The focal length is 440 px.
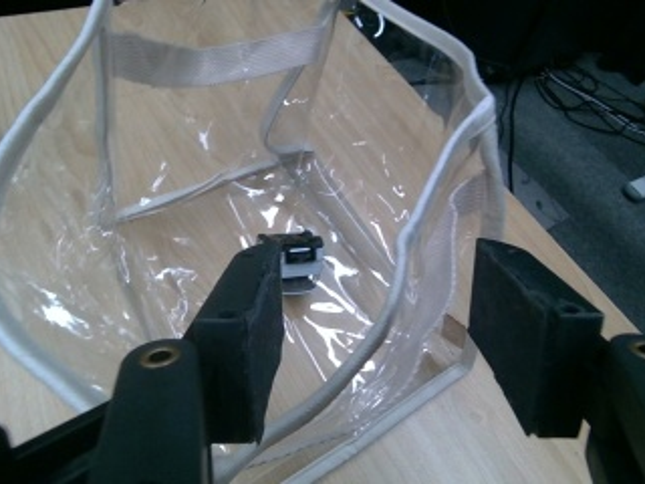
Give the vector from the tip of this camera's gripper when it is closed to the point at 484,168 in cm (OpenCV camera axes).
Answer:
(6.0, -4.2, 8.4)

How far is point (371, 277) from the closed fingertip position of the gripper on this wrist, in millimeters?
247

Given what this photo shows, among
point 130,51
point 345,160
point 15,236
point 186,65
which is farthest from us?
point 345,160

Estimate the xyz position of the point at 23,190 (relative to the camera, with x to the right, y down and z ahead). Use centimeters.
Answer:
(-23.1, -4.0, 34.6)

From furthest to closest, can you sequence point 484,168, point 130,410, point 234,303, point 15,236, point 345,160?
point 345,160
point 15,236
point 484,168
point 234,303
point 130,410

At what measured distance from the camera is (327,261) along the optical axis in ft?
1.179

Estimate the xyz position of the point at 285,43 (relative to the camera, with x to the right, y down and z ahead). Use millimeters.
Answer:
(-26, -141, 312)

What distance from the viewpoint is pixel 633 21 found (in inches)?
64.67

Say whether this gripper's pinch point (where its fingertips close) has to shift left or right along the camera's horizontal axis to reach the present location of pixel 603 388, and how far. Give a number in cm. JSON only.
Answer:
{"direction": "right", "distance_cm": 3.0}

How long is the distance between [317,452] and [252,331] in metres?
0.239

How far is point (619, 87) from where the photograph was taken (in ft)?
5.704

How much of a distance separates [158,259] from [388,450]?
0.713ft

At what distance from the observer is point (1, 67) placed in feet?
1.426

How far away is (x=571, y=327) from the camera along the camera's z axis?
2.65 inches

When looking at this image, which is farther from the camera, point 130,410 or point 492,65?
point 492,65

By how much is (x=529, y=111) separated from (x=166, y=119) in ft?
4.939

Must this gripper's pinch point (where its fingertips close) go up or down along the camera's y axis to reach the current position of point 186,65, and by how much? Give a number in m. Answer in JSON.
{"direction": "up", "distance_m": 0.115}

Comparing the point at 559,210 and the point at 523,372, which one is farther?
the point at 559,210

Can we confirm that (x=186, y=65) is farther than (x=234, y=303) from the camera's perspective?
Yes

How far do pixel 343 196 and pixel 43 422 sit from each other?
0.274m

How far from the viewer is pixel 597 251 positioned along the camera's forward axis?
4.116ft

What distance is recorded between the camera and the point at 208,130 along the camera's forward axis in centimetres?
42.0

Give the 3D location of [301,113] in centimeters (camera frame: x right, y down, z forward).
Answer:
(-1.7, -10.8, 37.1)

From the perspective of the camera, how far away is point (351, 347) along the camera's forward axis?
0.322 meters

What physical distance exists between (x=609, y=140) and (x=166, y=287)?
173.7 centimetres

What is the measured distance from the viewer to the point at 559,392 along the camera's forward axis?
2.80 inches

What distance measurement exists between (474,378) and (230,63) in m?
0.286
